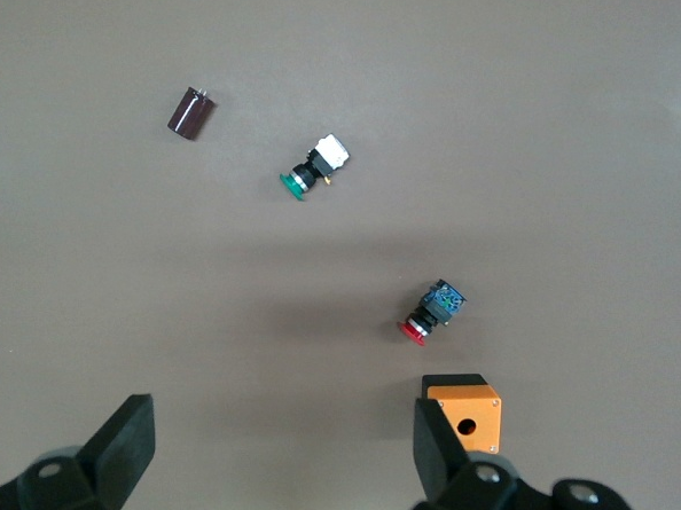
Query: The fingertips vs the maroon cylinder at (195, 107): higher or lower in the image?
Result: lower
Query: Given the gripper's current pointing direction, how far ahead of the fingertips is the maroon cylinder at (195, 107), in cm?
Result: 35
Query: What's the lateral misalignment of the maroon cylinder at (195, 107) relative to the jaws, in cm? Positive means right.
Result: -12
